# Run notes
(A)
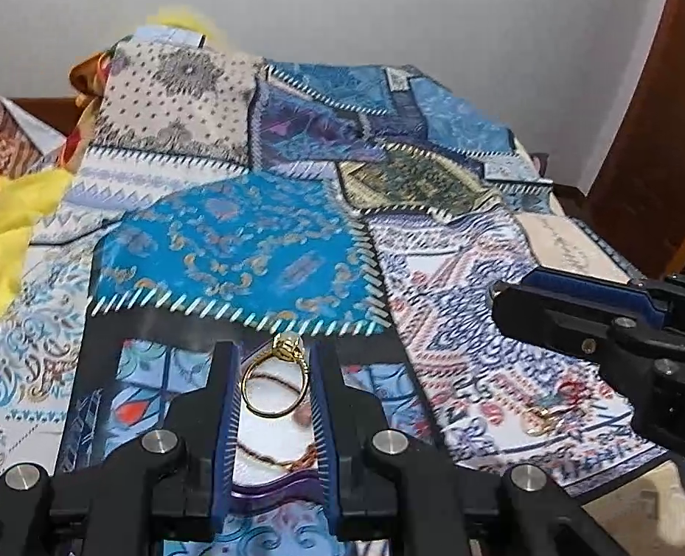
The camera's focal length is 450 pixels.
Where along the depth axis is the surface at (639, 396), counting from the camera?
I'd estimate 3.7 inches.

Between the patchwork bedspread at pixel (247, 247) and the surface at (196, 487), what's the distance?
Around 11.9 inches.

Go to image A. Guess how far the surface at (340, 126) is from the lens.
About 29.0 inches from the camera.

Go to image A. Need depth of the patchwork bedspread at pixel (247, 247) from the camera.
It's 14.3 inches away.

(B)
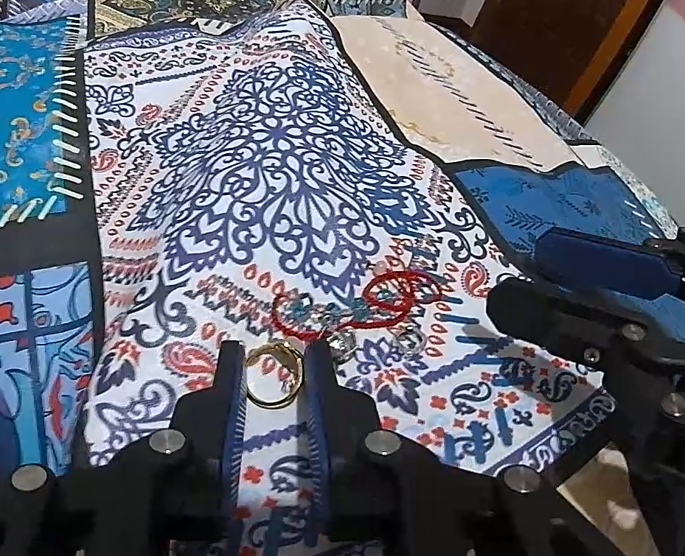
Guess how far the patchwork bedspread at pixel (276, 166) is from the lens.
It's about 6.5 inches away.

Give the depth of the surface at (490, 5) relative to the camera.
Looks like 72.7 inches.

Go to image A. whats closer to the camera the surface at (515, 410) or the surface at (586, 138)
The surface at (515, 410) is closer to the camera.

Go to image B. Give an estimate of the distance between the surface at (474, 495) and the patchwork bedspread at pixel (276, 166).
Close to 5.2 inches.

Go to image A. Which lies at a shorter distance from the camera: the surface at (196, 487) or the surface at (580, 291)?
The surface at (196, 487).

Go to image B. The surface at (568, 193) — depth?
Roughly 9.9 inches.

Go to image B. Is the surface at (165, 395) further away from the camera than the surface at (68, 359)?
nope

